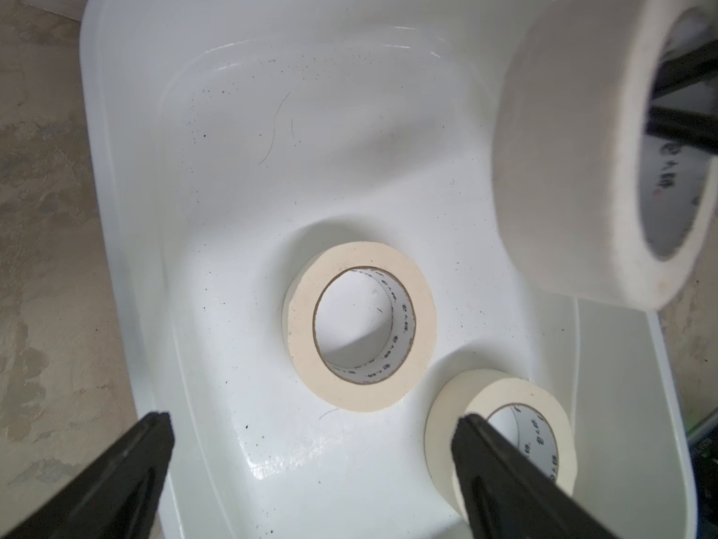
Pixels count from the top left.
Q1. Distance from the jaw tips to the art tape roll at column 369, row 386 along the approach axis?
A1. ~9.6cm.

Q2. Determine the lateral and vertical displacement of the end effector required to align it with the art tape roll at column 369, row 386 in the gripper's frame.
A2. Right by 3.6cm, then down by 9.2cm.

